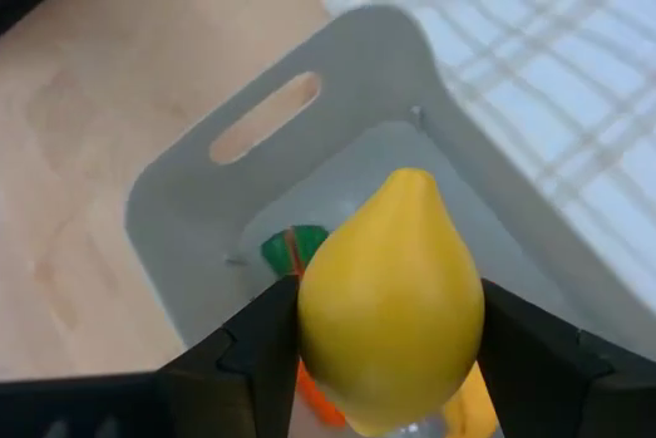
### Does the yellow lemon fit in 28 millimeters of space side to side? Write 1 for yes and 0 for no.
0

